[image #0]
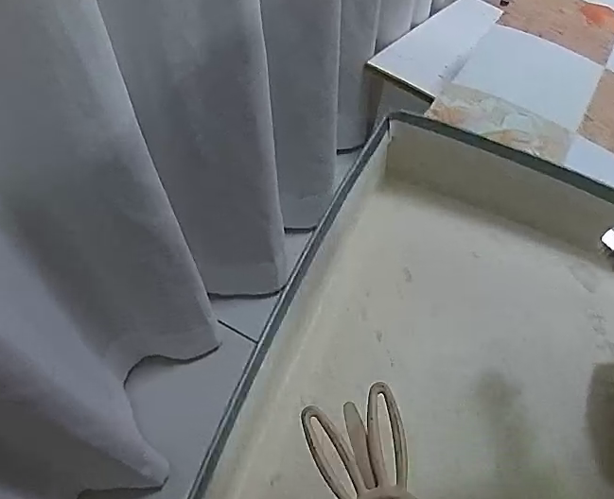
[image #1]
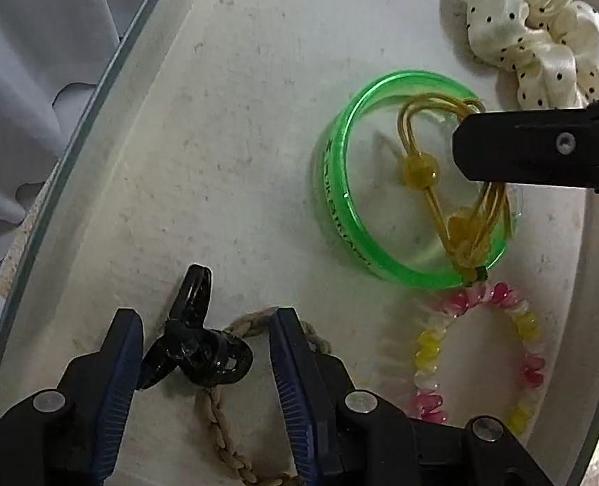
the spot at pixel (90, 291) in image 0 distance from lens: 58.8 centimeters
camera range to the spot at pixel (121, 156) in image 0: 46.1 centimeters
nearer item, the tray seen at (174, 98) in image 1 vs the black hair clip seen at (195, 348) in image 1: The black hair clip
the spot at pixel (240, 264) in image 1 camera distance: 13.8 centimeters
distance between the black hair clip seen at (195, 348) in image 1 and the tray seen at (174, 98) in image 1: 8.6 centimeters
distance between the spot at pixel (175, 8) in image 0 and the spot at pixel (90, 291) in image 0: 30.5 centimeters
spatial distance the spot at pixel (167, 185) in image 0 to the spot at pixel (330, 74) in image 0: 21.8 centimeters
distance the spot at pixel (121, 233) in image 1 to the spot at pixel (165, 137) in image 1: 3.6 centimeters
